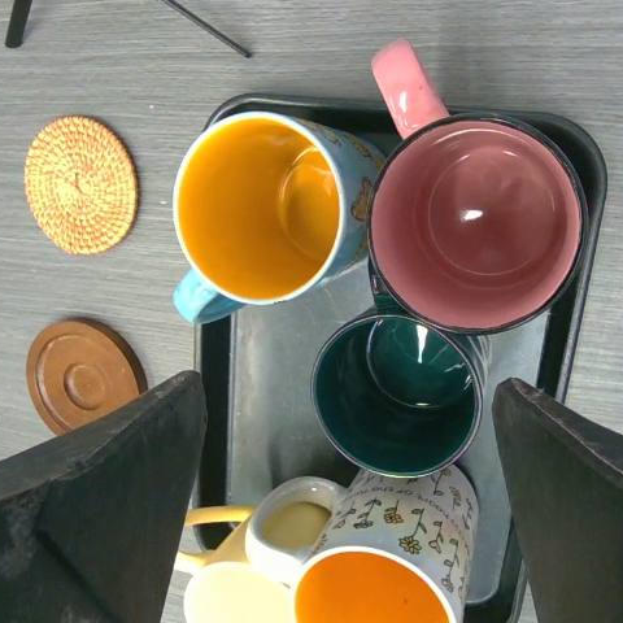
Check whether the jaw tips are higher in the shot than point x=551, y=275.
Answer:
No.
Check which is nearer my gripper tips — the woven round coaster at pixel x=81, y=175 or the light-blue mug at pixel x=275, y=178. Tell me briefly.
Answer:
It's the light-blue mug.
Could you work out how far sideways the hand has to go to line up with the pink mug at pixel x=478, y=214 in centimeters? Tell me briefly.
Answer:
Looks like 7.3 cm right.
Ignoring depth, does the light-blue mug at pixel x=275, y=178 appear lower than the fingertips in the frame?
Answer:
No.
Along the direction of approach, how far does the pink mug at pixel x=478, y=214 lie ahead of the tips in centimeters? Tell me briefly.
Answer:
Around 17.4 cm forward.
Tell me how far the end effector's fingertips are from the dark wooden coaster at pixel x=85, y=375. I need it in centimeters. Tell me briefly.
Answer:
Approximately 36.5 cm.
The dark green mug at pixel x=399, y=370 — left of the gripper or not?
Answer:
no
